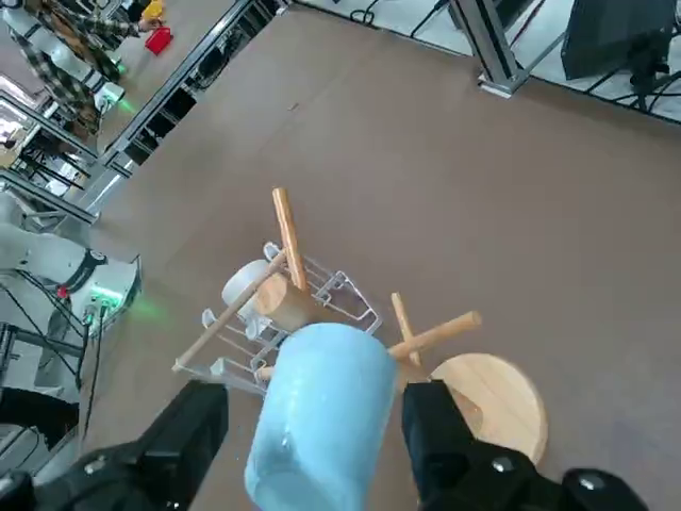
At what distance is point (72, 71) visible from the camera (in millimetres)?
2593

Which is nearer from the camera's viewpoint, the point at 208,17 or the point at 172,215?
the point at 172,215

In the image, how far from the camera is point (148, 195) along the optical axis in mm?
1482

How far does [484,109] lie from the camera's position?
2.277ft

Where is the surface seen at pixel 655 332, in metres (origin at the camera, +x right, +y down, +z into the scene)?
(0.312, 0.073, 0.407)

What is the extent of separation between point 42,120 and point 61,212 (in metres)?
0.715

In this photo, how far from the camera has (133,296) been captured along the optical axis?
45.40 inches

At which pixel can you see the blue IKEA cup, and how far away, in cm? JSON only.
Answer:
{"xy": [318, 422], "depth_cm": 19.8}

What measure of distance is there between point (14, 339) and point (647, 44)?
2307 millimetres

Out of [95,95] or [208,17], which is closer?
[208,17]

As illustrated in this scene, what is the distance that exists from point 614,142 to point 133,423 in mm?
995

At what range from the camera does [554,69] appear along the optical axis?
2.118ft

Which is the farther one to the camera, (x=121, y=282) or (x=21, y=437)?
(x=21, y=437)

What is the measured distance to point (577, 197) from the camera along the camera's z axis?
0.522 meters

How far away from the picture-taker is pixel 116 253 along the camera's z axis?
1388mm

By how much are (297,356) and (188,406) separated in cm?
11.5

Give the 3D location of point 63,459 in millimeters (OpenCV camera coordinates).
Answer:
(-1468, 1045, 2136)

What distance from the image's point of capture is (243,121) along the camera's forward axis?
1.283 m

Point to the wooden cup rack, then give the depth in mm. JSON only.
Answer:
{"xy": [404, 350], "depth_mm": 299}
